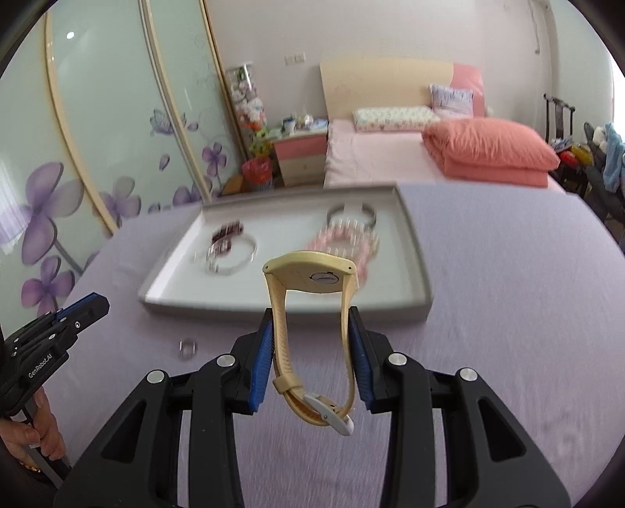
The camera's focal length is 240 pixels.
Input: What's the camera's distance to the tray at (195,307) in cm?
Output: 21 centimeters.
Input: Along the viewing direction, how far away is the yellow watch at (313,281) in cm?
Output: 12 centimeters.
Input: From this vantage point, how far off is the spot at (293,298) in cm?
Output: 24 centimeters.
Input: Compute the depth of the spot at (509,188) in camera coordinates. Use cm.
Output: 33 centimeters.
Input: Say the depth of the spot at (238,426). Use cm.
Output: 15 centimeters.
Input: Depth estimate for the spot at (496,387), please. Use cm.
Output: 13 centimeters.
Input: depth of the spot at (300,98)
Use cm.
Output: 181 centimeters.
